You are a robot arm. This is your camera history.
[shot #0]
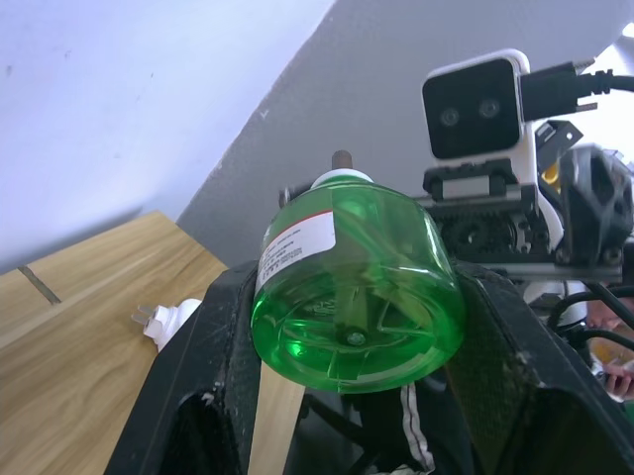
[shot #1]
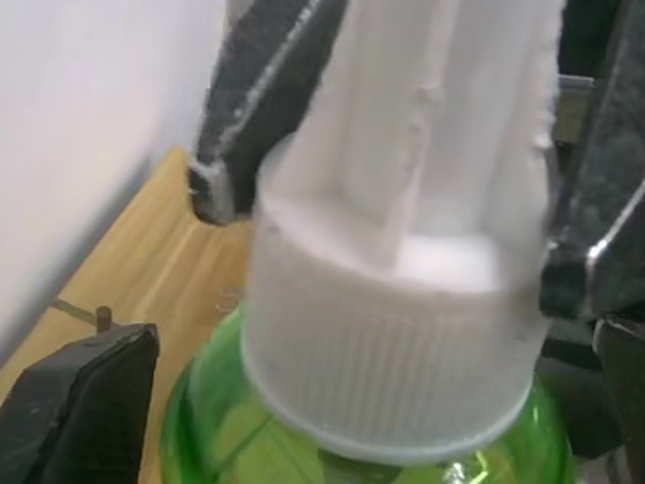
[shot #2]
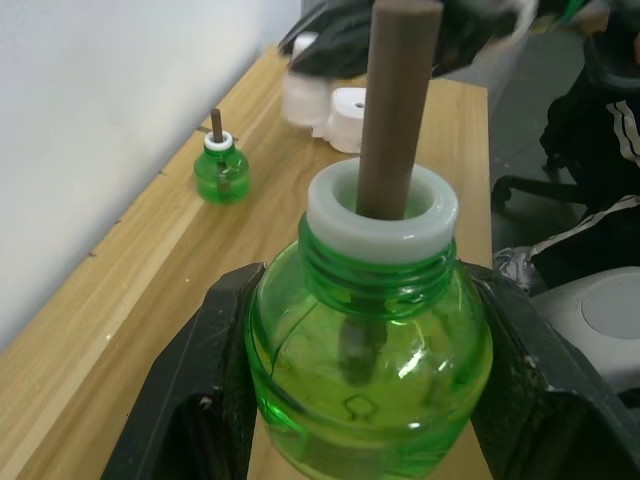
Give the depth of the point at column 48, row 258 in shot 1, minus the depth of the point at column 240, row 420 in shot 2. 38.2 cm
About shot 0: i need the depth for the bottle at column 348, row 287 7.4 cm
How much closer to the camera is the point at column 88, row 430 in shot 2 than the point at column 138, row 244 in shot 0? 23.2 cm
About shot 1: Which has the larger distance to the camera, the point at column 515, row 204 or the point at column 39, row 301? The point at column 39, row 301
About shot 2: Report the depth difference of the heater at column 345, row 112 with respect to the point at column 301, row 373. 29.3 cm
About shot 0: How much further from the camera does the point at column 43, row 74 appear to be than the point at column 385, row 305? 17.8 cm
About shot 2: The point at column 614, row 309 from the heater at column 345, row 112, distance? 26.7 cm
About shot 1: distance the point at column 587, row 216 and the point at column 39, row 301 44.0 cm
